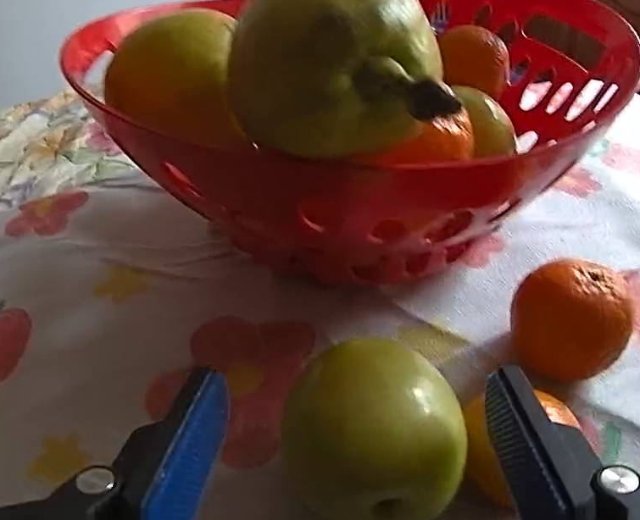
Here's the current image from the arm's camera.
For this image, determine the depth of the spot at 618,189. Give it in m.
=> 0.270 m
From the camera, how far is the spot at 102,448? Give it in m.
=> 0.164 m
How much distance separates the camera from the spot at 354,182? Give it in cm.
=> 12.8 cm
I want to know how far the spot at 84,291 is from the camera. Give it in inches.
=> 8.9 in
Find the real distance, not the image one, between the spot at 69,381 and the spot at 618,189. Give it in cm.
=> 30.2 cm
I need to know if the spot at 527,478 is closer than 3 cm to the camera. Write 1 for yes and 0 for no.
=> 0
